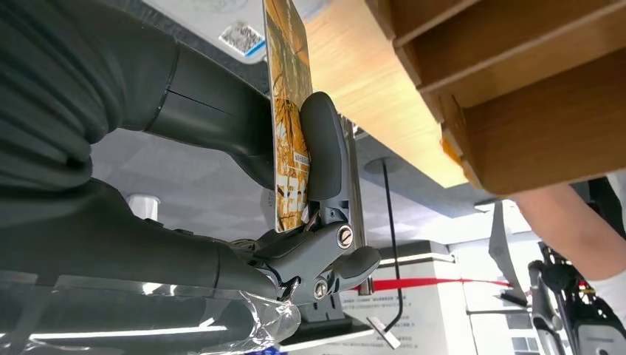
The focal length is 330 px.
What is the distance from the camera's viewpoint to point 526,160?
0.190 meters

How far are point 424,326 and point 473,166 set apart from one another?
15.274ft

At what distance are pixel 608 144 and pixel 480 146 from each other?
6.2cm

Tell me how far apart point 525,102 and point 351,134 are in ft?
4.995

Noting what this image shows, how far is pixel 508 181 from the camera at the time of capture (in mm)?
194

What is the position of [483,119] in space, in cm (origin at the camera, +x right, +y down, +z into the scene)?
(11.1, -3.7, 21.6)

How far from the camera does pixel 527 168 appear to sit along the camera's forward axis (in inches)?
7.42

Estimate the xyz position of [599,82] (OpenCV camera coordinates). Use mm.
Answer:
(152, -50, 174)

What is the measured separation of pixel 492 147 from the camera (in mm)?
207

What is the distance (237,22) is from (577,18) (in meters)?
0.171

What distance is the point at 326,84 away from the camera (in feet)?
0.960

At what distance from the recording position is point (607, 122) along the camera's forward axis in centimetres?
16.6

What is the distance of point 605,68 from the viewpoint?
0.571ft

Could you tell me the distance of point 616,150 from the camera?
6.32 inches

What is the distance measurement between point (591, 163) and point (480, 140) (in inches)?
2.33

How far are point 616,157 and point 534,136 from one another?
0.039m

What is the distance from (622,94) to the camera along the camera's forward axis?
0.165 metres

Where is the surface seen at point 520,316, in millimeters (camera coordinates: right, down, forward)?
(2538, 1725, 4018)
